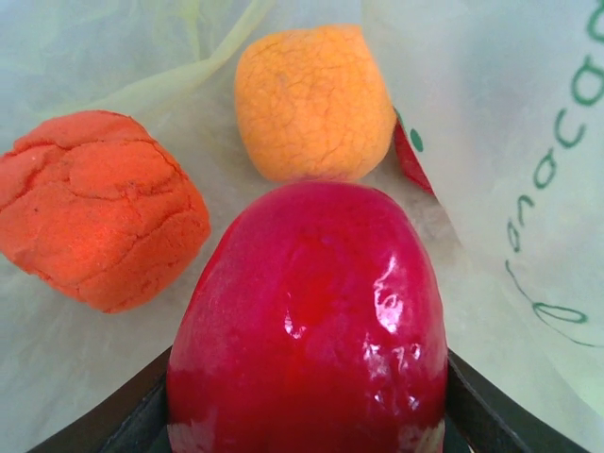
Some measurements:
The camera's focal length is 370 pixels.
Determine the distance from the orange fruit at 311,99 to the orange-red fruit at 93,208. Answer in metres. That's roughly 0.076 metres.
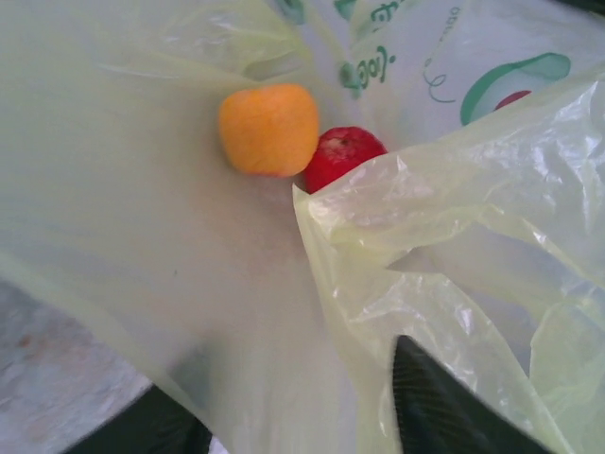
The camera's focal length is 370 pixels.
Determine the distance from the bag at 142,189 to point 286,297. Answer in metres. That's roughly 0.116 metres.
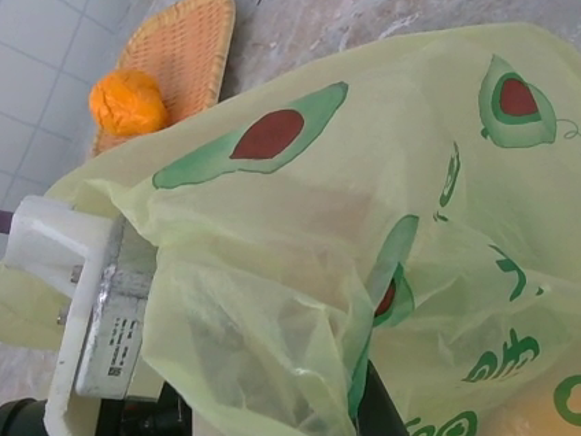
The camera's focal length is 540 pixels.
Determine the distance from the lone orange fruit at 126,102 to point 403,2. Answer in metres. That's roughly 0.270 metres.
